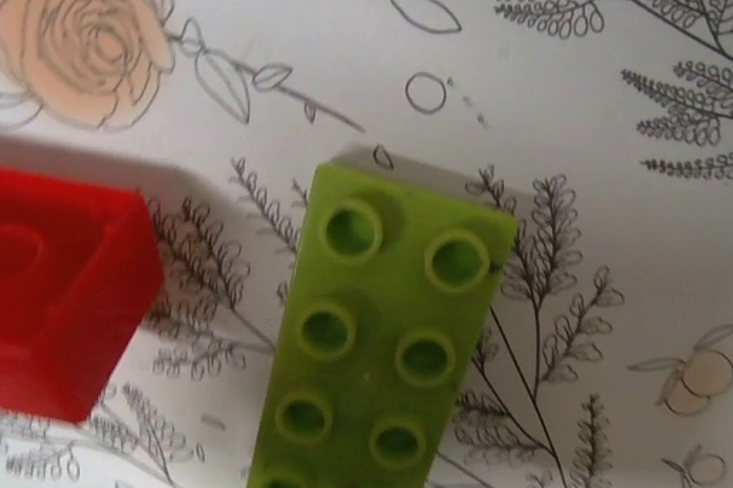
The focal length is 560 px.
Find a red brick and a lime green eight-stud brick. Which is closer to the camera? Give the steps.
Red brick: at (23, 323), depth ≈ 7.0 cm
Lime green eight-stud brick: at (382, 369), depth ≈ 9.1 cm
Depths: 7.0 < 9.1
Closer: red brick
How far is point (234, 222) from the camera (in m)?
0.095
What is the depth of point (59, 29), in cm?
8.7
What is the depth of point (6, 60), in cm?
8.9
